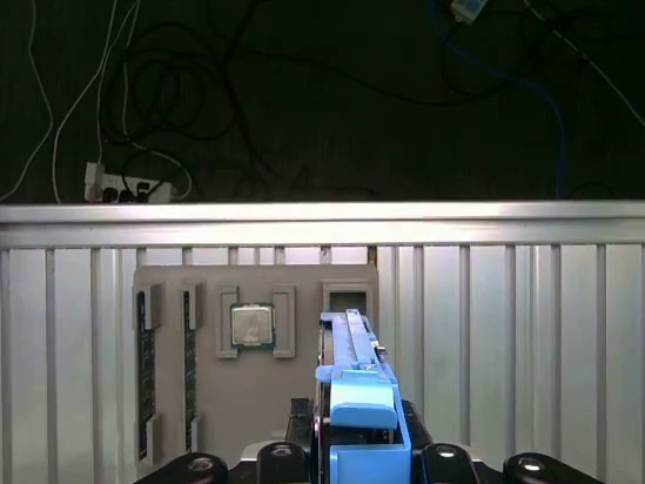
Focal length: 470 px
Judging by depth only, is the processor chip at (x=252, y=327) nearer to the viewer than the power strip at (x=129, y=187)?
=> yes
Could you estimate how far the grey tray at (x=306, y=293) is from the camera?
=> 39.0 cm
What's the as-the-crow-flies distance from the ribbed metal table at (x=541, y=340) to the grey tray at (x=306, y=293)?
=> 20.9 cm
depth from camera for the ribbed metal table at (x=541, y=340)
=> 40.1 cm
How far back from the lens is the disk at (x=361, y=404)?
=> 12.4 cm
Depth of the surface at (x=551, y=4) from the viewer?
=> 122.7 cm
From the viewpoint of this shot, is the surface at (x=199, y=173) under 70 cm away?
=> no
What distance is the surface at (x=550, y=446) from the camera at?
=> 40.2 cm
